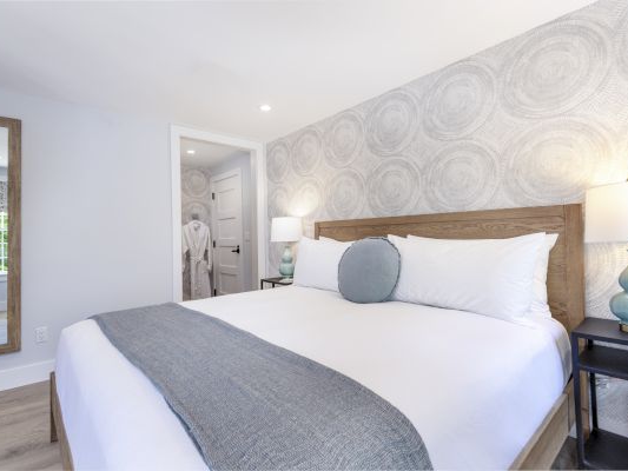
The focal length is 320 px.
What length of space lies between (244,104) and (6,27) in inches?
61.0

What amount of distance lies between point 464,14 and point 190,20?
1.51m

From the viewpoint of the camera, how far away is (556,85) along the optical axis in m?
1.84

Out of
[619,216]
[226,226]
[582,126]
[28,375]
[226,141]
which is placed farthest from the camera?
[226,226]

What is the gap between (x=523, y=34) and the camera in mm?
1938

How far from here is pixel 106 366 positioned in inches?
42.0

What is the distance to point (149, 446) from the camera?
2.18 feet

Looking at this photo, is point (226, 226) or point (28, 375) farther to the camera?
point (226, 226)

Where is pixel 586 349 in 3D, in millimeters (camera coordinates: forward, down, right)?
(1651, 574, 1369)

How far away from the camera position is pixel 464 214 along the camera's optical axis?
6.98 ft

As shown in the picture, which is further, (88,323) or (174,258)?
(174,258)

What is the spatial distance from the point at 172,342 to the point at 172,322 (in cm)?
33

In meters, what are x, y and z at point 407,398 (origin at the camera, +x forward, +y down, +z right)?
(0.85, 0.43, 0.25)

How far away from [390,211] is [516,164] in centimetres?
93

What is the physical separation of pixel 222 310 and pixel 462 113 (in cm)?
204

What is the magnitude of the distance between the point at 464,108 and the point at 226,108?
6.49 feet

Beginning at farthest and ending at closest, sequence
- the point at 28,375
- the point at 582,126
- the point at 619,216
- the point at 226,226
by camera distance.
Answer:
the point at 226,226, the point at 28,375, the point at 582,126, the point at 619,216

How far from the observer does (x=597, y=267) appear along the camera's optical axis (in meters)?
1.76

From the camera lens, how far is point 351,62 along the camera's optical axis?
2.21m

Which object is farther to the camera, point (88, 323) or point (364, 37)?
point (364, 37)

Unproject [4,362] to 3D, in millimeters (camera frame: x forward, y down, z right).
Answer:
(2355, 985, -2413)

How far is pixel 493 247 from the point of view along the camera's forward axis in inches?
67.0

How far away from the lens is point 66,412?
1.17m
